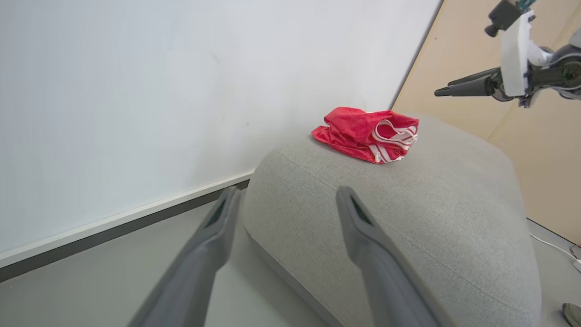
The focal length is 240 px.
Need to know how much deeper point column 303, row 148 is than point column 330, row 227. Use a full sentence.
Answer: The depth gap between point column 330, row 227 and the farther point column 303, row 148 is 9.4cm.
how far point column 90, row 177 from point column 297, row 169
Use a full sentence.
Answer: Between point column 90, row 177 and point column 297, row 169, the distance is 42.6cm.
Has point column 297, row 169 got more than 23cm of space between it and the camera?
Answer: Yep.
Estimate the real-world distance between point column 303, row 148 and point column 330, row 227. Use a full sentence.
Answer: Measured point to point, point column 303, row 148 and point column 330, row 227 are 18.0cm apart.
Distance of point column 240, row 277 from the lens? Use a full sentence.
Answer: Measured from the camera, point column 240, row 277 is 59.0cm away.
